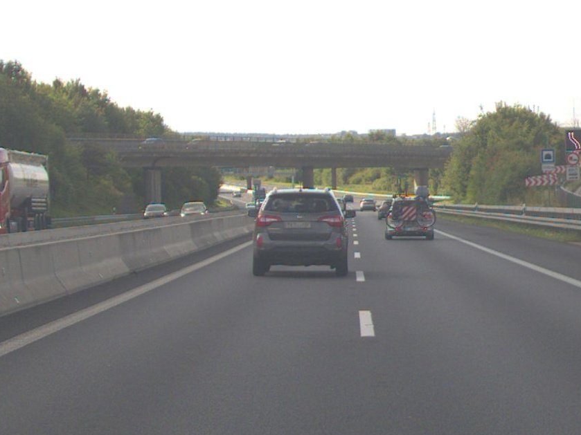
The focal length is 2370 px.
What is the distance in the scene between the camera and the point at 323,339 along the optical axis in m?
24.9

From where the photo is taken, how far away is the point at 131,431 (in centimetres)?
1531

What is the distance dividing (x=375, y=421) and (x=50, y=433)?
7.49ft

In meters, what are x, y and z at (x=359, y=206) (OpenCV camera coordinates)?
(1.29, -0.21, 44.35)

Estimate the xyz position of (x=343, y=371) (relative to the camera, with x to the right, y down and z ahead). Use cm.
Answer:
(45, 132, 2040)

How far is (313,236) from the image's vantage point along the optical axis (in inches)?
1743

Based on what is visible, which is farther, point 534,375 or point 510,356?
point 510,356

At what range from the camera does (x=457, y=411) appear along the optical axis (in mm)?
16695

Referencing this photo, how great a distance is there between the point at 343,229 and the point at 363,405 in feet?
89.0

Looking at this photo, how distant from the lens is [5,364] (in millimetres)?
21277

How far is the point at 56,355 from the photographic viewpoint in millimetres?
22463

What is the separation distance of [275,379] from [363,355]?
317 centimetres

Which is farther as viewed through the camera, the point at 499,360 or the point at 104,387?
the point at 499,360

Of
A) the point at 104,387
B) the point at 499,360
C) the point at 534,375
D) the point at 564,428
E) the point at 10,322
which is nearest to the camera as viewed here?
the point at 564,428

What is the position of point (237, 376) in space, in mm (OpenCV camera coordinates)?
(-437, 1317, 19779)

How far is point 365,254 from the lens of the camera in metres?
44.6

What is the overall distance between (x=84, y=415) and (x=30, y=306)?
557 inches

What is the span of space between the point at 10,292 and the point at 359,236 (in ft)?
49.7

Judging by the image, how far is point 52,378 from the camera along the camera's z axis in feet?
63.8

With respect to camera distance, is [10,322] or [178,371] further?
[10,322]

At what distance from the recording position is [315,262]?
4502cm

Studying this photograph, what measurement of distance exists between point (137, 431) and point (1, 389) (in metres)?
3.56

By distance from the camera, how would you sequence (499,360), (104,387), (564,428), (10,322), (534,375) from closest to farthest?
(564,428) < (104,387) < (534,375) < (499,360) < (10,322)
